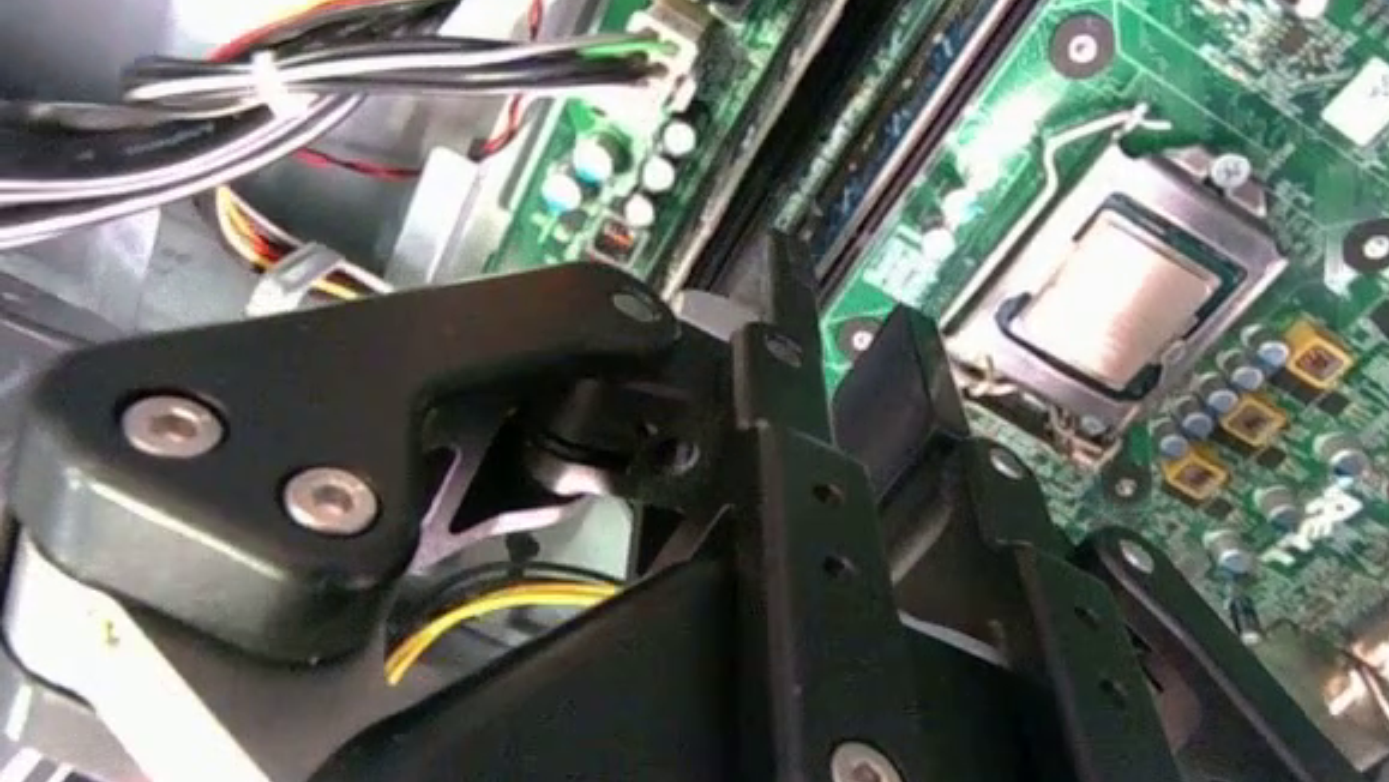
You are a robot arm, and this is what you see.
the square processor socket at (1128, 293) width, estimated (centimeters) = 3.2
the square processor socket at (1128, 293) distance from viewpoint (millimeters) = 195
